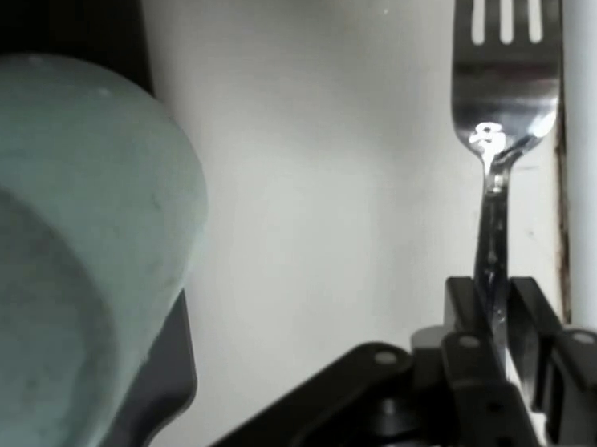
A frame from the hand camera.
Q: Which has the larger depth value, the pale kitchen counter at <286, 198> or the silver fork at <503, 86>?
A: That's the pale kitchen counter.
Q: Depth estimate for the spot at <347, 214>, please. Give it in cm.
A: It's roughly 22.1 centimeters from the lens.
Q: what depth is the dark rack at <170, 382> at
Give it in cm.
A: 21.8 centimeters from the camera.
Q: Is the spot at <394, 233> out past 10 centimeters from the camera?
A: Yes
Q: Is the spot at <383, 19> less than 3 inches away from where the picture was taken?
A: No
